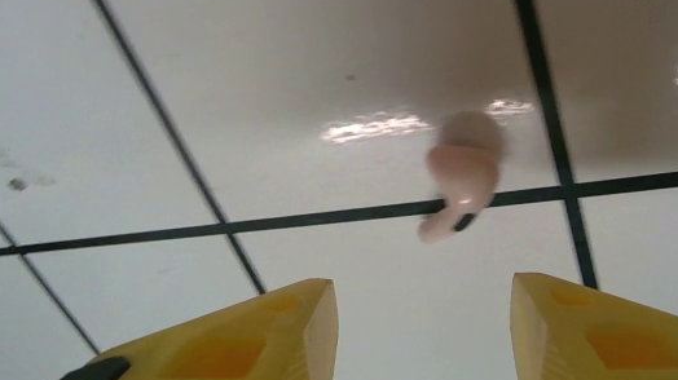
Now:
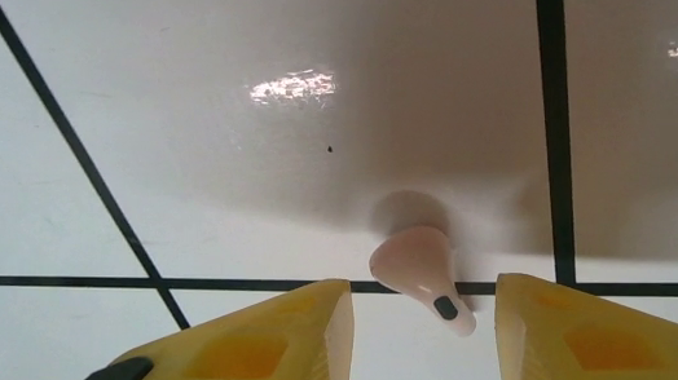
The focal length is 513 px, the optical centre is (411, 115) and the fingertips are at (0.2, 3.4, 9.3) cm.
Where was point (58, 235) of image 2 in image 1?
[146, 190]
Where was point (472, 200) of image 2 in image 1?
[492, 117]
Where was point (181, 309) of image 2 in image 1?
[244, 254]
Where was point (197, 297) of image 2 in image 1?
[259, 240]
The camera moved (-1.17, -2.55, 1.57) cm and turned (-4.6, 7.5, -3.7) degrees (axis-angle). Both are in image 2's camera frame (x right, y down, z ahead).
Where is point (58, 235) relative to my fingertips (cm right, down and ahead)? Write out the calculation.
Same point in image 1: (146, 190)
Lens distortion: small
With the camera's turn undone = (146, 190) rotated by (4.6, -7.5, 3.7) degrees = (53, 132)
Disparity in y = 132 − 235 = -103 px
Pixels from centre = 132 − 115 = 17 px
Depth = (focal length × move down − pixels from centre × move ahead) ÷ disparity = (513 × (-2.55) − 17 × 1.57) ÷ (-103) = (-1308.15 − 26.69) ÷ (-103) = -1334.84 ÷ (-103) = 13.0 cm
Right of the camera ≈ -9.1 cm
Down from the camera ≈ 3.1 cm
Offset = (right, down, depth) − fingertips = (-9.1, 3.1, 13.0) − (0.2, 3.4, 9.3) = (-9.3, -0.3, 3.7) cm
Is that point where the fingertips would close? no
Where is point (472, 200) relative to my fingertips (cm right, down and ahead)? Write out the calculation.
Same point in image 1: (492, 117)
Lens distortion: small
With the camera's turn undone = (492, 117) rotated by (4.6, -7.5, 3.7) degrees = (425, 79)
Disparity in y = 79 − 200 = -121 px
Pixels from centre = 79 − 115 = -36 px
Depth = (focal length × move down − pixels from centre × move ahead) ÷ disparity = (513 × (-2.55) − (-36) × 1.57) ÷ (-121) = (-1308.15 − (-56.52)) ÷ (-121) = -1251.63 ÷ (-121) = 10.3 cm
Right of the camera = (x − centre x) × depth ÷ focal length = (472 − 411) × 10.3 ÷ 513 = 1.2 cm
Down from the camera = (y − centre y) × depth ÷ focal length = (200 − 115) × 10.3 ÷ 513 = 1.7 cm
Offset = (right, down, depth) − fingertips = (1.2, 1.7, 10.3) − (0.2, 3.4, 9.3) = (1.0, -1.7, 1.0) cm
Is that point where the fingertips would close? no
